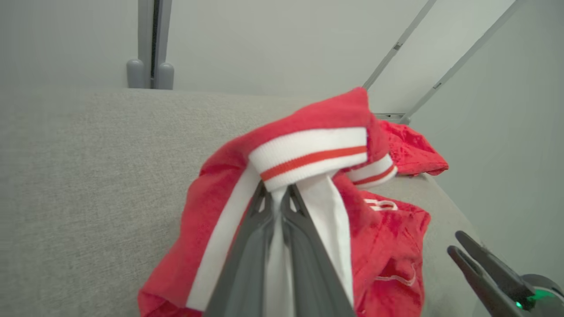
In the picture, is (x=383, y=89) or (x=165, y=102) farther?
(x=383, y=89)

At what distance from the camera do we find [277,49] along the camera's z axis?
68.5cm

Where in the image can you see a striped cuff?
(309, 154)

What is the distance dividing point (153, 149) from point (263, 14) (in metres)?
0.511

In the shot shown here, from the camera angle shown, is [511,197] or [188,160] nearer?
[188,160]

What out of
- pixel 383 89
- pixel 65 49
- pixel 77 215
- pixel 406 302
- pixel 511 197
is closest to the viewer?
pixel 77 215

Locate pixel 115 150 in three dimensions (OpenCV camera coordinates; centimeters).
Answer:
(-16.1, -0.2, 20.9)

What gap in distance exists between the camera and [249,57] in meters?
0.662

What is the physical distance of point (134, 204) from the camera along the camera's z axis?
18.1cm

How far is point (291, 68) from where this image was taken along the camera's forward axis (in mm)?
782

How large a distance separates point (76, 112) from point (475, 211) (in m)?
1.339

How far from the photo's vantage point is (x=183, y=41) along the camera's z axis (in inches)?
20.66

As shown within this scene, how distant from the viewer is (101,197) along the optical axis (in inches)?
6.87

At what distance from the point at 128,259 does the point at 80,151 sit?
0.116m

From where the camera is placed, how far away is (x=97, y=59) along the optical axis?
460 mm

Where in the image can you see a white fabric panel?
[276, 246]

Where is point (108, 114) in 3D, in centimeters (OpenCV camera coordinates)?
(-19.2, -4.3, 23.9)

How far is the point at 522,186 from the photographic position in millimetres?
805

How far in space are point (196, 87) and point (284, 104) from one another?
1.189ft
